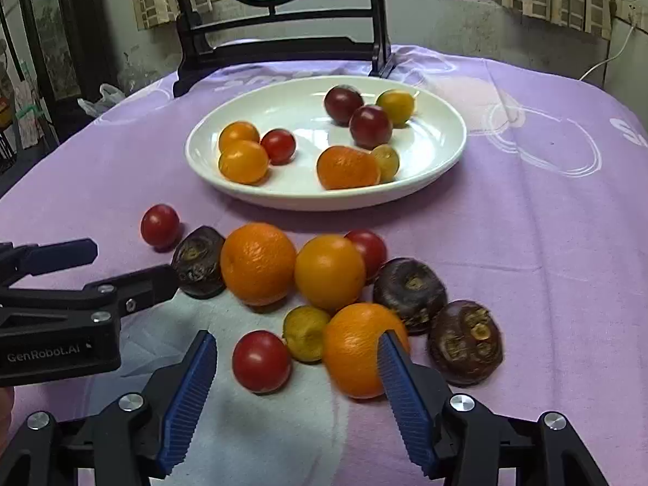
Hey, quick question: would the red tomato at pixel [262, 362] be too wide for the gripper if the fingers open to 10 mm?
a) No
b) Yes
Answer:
b)
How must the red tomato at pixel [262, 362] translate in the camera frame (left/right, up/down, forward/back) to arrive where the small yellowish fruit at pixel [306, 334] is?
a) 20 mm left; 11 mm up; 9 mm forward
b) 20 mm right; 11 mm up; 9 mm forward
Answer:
b)
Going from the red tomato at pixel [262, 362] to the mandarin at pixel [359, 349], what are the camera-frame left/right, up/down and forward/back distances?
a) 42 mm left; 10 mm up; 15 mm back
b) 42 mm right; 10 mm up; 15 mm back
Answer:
b)
